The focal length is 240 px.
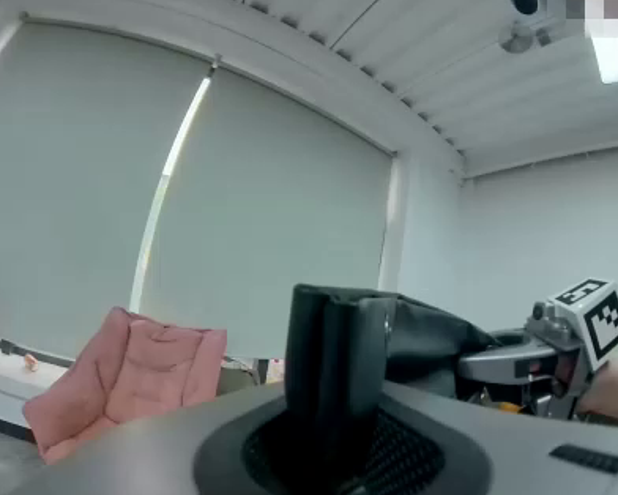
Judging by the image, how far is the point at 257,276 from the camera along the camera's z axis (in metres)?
1.551

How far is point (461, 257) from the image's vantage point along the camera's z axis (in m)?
2.323

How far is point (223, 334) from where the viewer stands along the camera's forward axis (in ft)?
3.687

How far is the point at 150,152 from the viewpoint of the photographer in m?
1.274

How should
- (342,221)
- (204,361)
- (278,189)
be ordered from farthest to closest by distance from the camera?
(342,221), (278,189), (204,361)

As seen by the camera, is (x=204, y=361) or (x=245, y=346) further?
(x=245, y=346)

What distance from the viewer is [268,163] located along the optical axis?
1635 millimetres

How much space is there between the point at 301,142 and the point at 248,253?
93.6 centimetres

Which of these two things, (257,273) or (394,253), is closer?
(257,273)

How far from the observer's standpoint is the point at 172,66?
1.324 meters

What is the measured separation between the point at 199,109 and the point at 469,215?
2.763m

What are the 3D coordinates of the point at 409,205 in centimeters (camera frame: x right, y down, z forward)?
(88.1, -38.0, 198.6)

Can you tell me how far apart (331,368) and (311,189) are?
1.776 m

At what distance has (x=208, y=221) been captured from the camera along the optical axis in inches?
56.25

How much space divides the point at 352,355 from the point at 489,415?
5.4 centimetres

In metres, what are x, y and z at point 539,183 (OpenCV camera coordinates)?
(2.300, -0.690, 1.744)

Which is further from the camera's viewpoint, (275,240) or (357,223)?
(357,223)

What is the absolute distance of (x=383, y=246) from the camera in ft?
6.824

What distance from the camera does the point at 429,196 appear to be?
2.154 m

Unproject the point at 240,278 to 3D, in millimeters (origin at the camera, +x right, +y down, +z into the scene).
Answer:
(-440, 194, 1496)

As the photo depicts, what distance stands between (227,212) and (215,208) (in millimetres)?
81

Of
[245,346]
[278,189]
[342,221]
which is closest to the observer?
[245,346]

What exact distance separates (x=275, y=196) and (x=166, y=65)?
47.82 inches
